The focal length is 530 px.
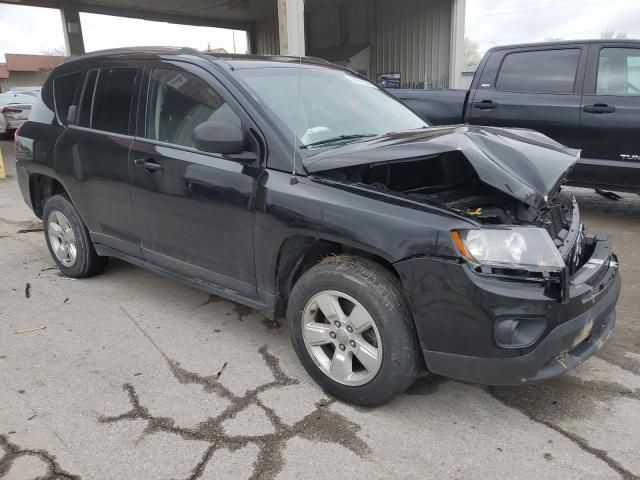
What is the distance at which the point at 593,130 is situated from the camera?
5.73 meters

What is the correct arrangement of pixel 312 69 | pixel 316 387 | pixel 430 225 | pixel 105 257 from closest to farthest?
1. pixel 430 225
2. pixel 316 387
3. pixel 312 69
4. pixel 105 257

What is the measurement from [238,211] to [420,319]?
1222mm

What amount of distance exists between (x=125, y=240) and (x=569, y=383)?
310 centimetres

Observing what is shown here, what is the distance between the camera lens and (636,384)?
2945 mm

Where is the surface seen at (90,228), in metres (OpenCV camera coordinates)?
(-1.84, -0.09, 4.26)

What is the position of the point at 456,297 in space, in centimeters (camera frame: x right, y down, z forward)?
(59, 25, 229)

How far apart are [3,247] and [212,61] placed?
3841 mm

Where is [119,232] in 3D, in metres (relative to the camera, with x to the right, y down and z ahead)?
(-1.50, -0.06, 3.96)

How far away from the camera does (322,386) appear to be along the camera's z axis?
286 cm

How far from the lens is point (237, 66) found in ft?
10.8

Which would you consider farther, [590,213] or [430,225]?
[590,213]

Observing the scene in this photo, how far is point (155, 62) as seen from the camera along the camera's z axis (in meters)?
3.56

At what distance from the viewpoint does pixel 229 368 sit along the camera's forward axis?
10.4 feet

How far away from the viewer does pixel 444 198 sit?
2.57 m

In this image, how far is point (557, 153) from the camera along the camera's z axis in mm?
2807

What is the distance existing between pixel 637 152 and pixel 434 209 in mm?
4285

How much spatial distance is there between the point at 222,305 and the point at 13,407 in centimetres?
158

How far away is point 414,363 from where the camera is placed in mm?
2521

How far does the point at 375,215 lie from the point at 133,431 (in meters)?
1.56

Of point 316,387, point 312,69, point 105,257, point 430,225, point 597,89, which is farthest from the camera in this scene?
point 597,89
